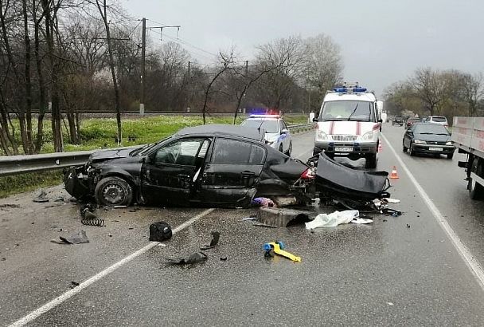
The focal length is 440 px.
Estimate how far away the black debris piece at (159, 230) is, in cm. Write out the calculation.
Opposite edges: (148, 231), (172, 231)
Physical size ≈ 32.7 cm
Size in the image = 172 - 148 = 24 px
Distance = focal length · physical size / size in the image = 440 · 32.7 / 24 = 599.5 cm
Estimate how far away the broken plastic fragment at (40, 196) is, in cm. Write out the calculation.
Opposite edges: (33, 199), (49, 199)
Physical size ≈ 32.2 cm
Size in the image = 49 - 33 = 16 px
Distance = focal length · physical size / size in the image = 440 · 32.2 / 16 = 885.5 cm
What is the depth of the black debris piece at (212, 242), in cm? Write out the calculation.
Opposite edges: (216, 231), (203, 250)
Physical size ≈ 31.4 cm
Size in the image = √((216 - 203)² + (250 - 231)²) = 23 px
Distance = focal length · physical size / size in the image = 440 · 31.4 / 23 = 600.7 cm
